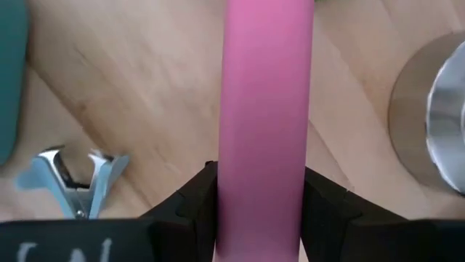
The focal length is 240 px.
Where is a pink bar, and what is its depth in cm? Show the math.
Location: (264, 121)
Opposite edges: (220, 128), (306, 132)
Size in pixels = sqrt((306 - 220)^2 + (132 - 128)^2) = 86 px
True size: about 2.8 cm
Distance = focal length * true size / size in pixels = 240 * 2.8 / 86 = 7.8 cm
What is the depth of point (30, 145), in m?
0.164
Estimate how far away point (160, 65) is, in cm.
16.5
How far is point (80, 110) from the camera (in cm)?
16.4
